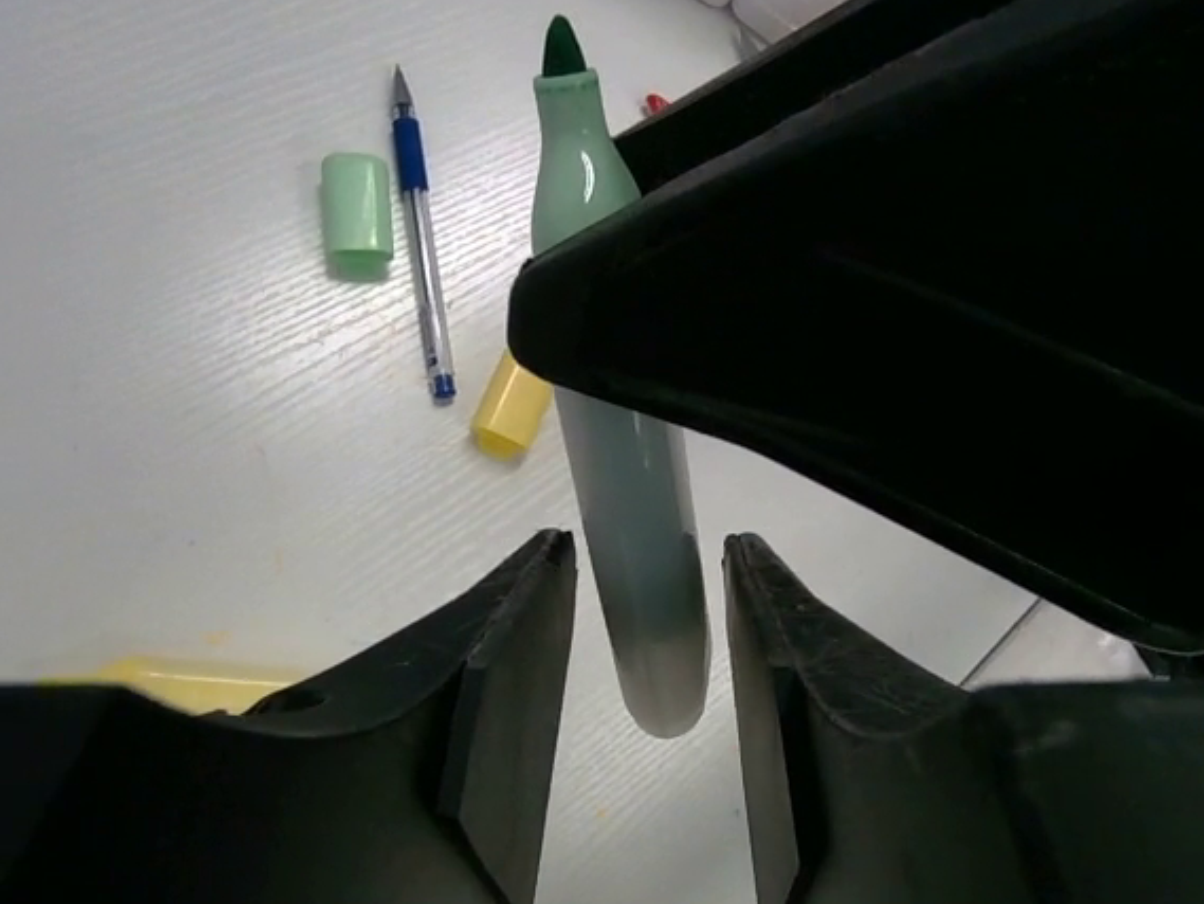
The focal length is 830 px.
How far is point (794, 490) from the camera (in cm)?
37.4
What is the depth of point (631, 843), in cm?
32.0
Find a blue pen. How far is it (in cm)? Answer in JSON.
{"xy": [411, 168], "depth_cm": 32.4}
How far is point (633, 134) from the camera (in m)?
0.10
